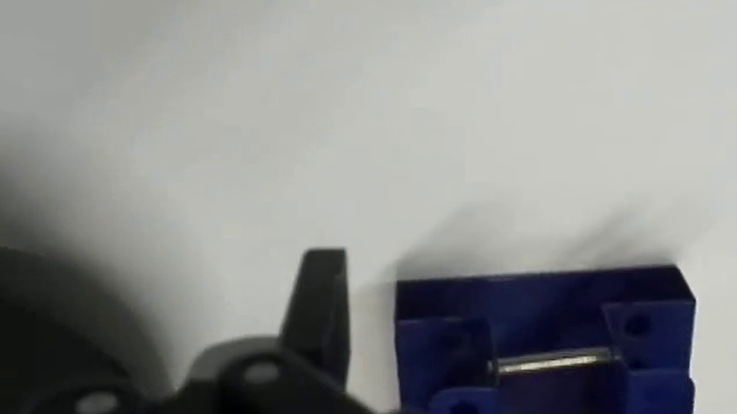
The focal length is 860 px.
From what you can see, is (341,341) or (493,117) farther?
(493,117)

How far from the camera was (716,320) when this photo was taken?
1.231 feet

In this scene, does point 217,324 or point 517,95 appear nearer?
point 517,95

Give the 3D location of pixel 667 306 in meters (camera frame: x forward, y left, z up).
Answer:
(0.351, -0.127, -0.042)

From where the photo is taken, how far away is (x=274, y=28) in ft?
1.140

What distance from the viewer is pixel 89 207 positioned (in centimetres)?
37.9

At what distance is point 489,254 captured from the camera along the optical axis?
1.223ft

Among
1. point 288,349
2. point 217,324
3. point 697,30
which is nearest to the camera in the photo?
point 288,349

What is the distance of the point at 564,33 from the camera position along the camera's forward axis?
13.39 inches

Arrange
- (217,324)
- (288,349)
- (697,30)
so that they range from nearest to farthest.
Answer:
(288,349) < (697,30) < (217,324)

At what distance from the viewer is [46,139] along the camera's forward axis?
370 millimetres

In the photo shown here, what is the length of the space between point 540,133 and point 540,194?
27mm

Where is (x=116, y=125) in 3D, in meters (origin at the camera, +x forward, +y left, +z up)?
(0.366, 0.102, 0.033)

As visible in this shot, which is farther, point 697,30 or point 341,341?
point 697,30

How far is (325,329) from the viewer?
0.131m

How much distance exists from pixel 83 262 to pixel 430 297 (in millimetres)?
153

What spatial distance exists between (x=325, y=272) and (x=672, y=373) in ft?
0.776

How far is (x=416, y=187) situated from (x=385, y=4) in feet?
0.250

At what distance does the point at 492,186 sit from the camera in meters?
0.362

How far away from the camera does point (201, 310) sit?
0.392 m

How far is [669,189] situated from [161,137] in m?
0.215

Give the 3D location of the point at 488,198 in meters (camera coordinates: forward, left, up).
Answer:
(0.364, -0.052, 0.003)

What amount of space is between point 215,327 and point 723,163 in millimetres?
235
